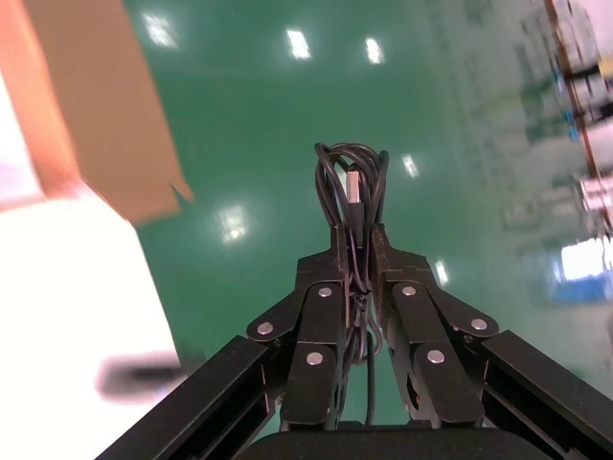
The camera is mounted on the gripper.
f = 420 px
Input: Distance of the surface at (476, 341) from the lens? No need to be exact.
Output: Roughly 9 centimetres.
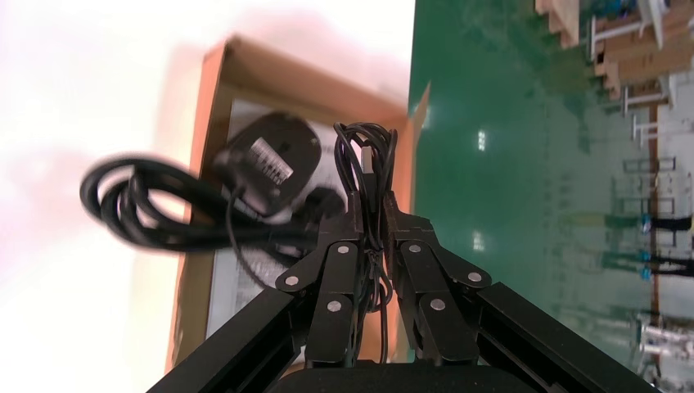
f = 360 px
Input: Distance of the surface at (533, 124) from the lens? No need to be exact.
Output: Roughly 249 centimetres.
